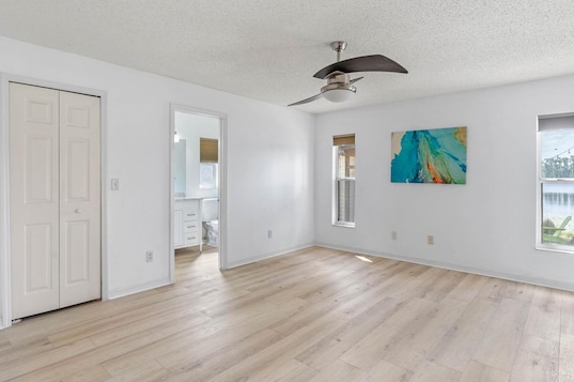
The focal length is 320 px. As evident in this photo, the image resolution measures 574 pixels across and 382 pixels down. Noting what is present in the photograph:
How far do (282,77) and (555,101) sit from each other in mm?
3230

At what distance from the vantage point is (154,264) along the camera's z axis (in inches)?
149

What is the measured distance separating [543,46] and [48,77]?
4.59 metres

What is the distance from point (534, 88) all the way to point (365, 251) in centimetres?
325

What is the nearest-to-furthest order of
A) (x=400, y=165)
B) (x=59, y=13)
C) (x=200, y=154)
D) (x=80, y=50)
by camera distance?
(x=59, y=13) < (x=80, y=50) < (x=400, y=165) < (x=200, y=154)

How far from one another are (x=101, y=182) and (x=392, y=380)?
320 centimetres

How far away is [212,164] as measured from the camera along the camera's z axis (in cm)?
670

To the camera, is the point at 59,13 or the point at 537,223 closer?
the point at 59,13

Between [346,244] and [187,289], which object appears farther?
[346,244]

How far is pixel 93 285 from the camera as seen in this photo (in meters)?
3.32

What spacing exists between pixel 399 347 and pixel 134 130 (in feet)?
11.0

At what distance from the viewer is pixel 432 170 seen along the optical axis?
4.69 m

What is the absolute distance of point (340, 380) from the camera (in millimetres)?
2128

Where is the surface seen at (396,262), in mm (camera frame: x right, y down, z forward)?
(1652, 1081, 4933)

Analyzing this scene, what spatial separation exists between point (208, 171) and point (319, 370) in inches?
200

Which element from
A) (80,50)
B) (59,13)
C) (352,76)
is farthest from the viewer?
(352,76)

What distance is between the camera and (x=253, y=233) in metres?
5.02

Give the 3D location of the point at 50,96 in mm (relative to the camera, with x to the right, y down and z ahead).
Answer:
(-2254, -899, 2980)

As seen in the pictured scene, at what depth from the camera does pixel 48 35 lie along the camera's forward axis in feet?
8.82

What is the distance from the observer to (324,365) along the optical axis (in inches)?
90.2

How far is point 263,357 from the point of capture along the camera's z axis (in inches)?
93.2

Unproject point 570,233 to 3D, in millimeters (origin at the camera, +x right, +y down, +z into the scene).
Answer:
(3364, 502, 3879)

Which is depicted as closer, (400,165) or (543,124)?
(543,124)
